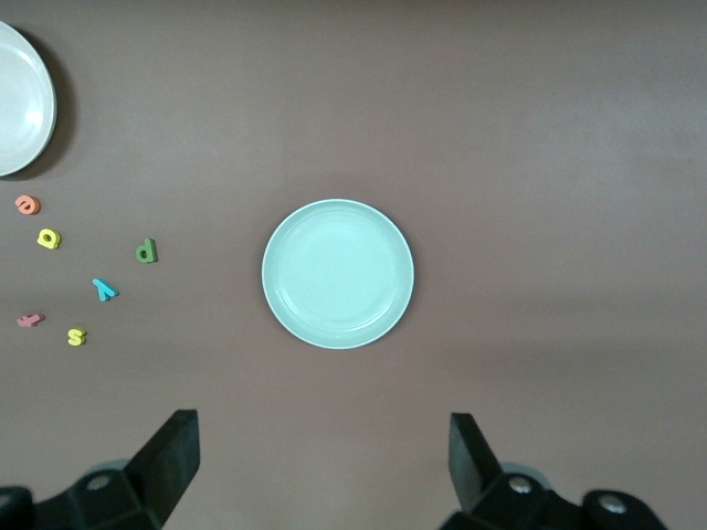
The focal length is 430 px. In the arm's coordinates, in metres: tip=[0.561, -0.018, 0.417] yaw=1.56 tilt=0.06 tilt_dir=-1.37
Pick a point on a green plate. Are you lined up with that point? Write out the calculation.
Green plate: at (339, 274)
Where the gripper would land: (361, 272)
Gap right in the image ≈ -0.029 m
Gap up in the image ≈ -0.003 m
Image right, in the arm's axes = (cos(yaw), sin(yaw)) = (cos(1.56), sin(1.56)) = (0.011, 1.000)
Image up, in the arm's axes = (-sin(yaw), cos(yaw)) = (-1.000, 0.011)
Move = gap right · image right + gap up · image up = -0.029 · (0.011, 1.000) + (-0.003) · (-1.000, 0.011) = (0.003, -0.029) m
Target = tip + move = (0.561, -0.018) + (0.003, -0.029) = (0.564, -0.047) m
Length of the move = √(0.003² + (-0.029)²) = 0.029 m
Lined up (within 0.02 m)? 0.029 ≥ 0.02, so no
